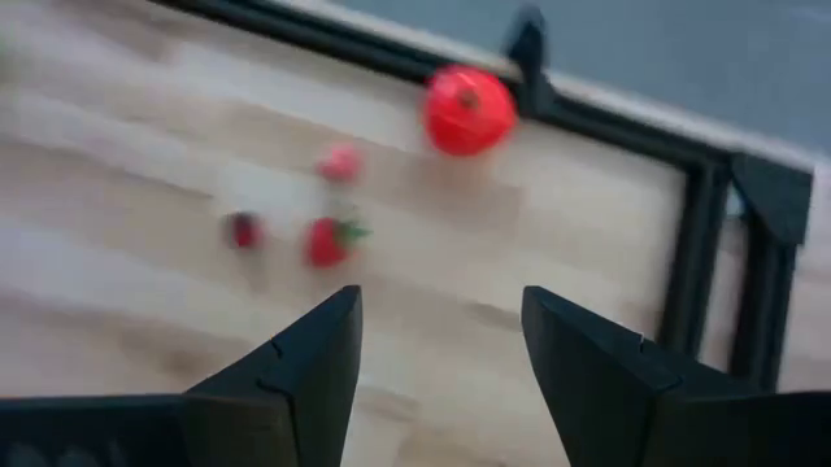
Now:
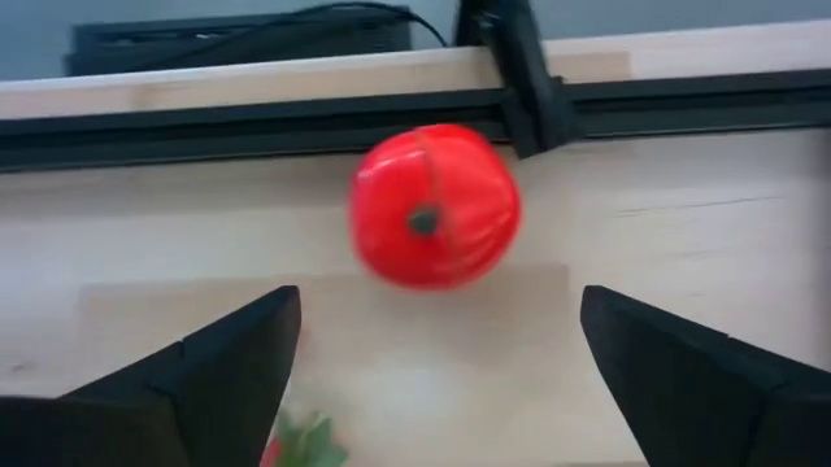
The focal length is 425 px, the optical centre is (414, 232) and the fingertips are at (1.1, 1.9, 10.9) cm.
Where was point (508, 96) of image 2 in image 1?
[521, 83]
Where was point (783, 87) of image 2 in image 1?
[668, 138]
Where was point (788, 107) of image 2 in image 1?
[666, 145]
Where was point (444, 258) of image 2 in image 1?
[467, 132]
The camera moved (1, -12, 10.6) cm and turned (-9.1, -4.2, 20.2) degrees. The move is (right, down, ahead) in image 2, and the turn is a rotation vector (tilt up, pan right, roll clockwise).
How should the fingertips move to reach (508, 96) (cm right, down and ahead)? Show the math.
Same point in image 1: (521, 83)
Lens distortion: small
Corrected for the turn = (521, 83) rotated by (9.1, 4.2, -20.2) degrees = (487, -38)
Disparity in y = -38 - 96 = -134 px
Pixels from centre = -38 - 232 = -270 px
Depth = (focal length * move down - pixels from centre * move ahead) / disparity = (425 * (-12) - (-270) * 10.6) / (-134) = (-5100 - (-2862)) / (-134) = -2238 / (-134) = 16.7 cm
Right of the camera = (x - centre x) * depth / focal length = (508 - 414) * 16.7 / 425 = 3.7 cm
Down from the camera = (y - centre y) * depth / focal length = (96 - 232) * 16.7 / 425 = -5.3 cm
From the fingertips = (right, down, depth) - fingertips = (3.7, -5.3, 16.7) - (1.1, 1.9, 10.9) = (2.6, -7.2, 5.8) cm
Between the fingers? no
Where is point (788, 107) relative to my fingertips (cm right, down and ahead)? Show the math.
Same point in image 1: (666, 145)
Lens distortion: small
Corrected for the turn = (666, 145) rotated by (9.1, 4.2, -20.2) degrees = (664, -32)
Disparity in y = -32 - 107 = -139 px
Pixels from centre = -32 - 232 = -264 px
Depth = (focal length * move down - pixels from centre * move ahead) / disparity = (425 * (-12) - (-264) * 10.6) / (-139) = (-5100 - (-2798.4)) / (-139) = -2301.6 / (-139) = 16.6 cm
Right of the camera ≈ 14.8 cm
Down from the camera ≈ -4.9 cm
From the fingertips = (right, down, depth) - fingertips = (14.8, -4.9, 16.6) - (1.1, 1.9, 10.9) = (13.7, -6.8, 5.7) cm
Between the fingers? no
